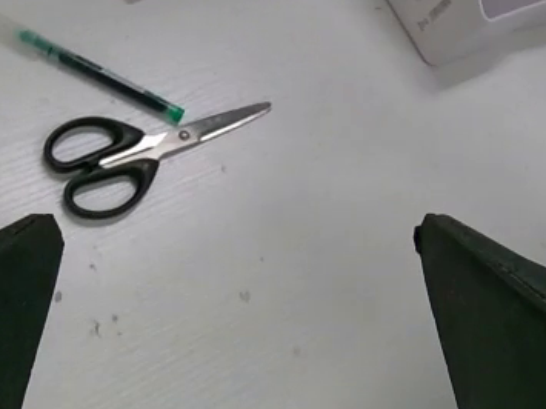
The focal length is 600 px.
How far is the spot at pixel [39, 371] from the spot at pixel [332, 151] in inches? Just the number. 9.3
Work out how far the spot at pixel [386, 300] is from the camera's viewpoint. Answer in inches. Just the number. 16.2
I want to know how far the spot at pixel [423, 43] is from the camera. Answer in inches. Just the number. 19.3
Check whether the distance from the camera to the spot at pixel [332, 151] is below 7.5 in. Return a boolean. False
